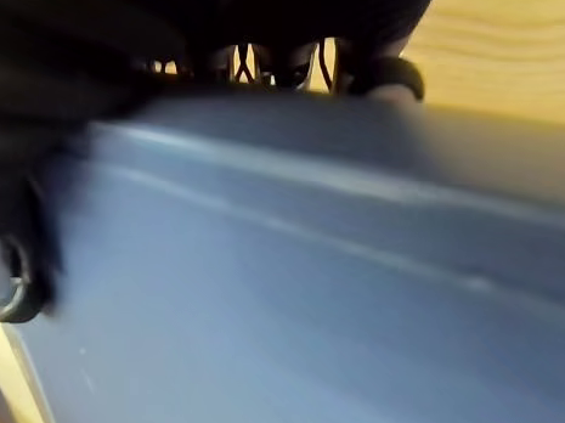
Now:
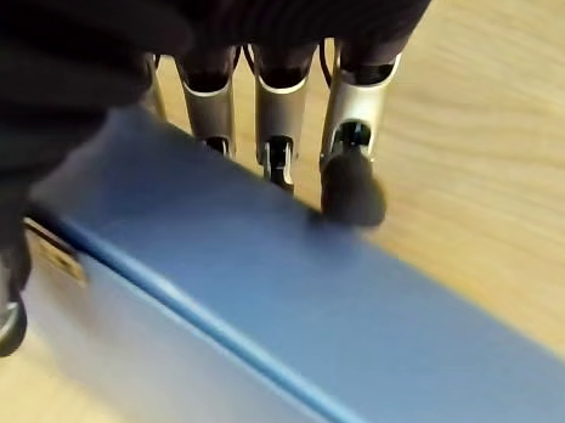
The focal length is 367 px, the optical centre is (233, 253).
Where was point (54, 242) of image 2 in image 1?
moved
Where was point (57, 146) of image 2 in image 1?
on the gripper
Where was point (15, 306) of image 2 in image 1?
on the gripper
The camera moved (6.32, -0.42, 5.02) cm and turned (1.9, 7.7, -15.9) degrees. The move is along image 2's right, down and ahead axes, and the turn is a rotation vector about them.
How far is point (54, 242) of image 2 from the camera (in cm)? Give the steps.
In image 1: it moved, so can't triangulate
Depth ≈ 9.2 cm
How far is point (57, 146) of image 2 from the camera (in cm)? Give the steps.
In image 1: it moves with the camera, so can't triangulate
Depth ≈ 5.7 cm
